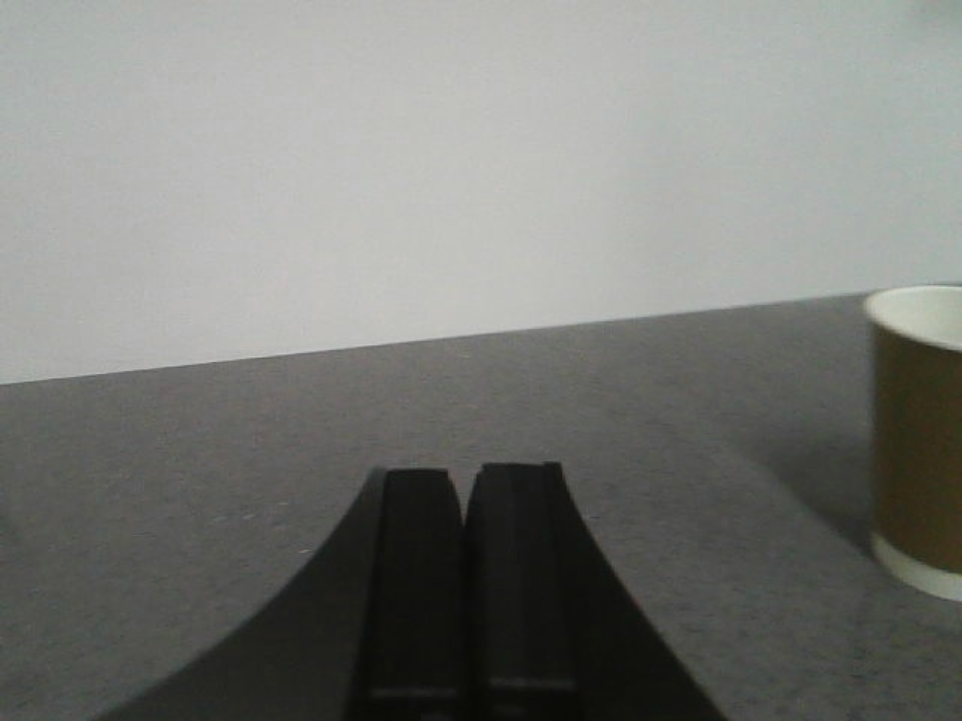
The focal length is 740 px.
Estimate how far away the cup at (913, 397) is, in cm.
35.8
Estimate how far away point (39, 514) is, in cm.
44.9
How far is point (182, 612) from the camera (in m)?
0.361
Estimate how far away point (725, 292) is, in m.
0.746
